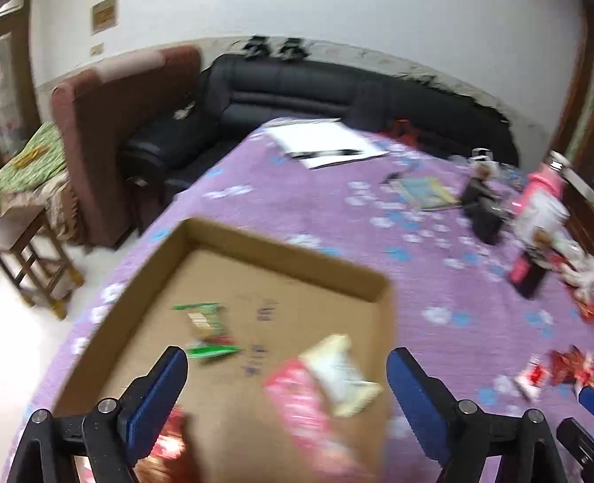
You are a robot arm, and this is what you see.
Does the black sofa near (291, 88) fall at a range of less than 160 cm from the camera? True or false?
True.

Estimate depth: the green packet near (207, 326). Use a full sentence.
Looking through the camera, the green packet near (207, 326) is about 19.1 cm away.

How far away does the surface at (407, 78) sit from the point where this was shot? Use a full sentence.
Measured from the camera, the surface at (407, 78) is 126.3 cm away.

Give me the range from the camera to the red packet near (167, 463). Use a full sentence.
Along the camera's viewing axis, the red packet near (167, 463) is 10.6 cm out.

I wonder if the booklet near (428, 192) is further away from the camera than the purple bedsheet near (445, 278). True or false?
True.

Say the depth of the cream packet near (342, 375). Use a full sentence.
The camera's distance to the cream packet near (342, 375) comes out to 17.2 cm.

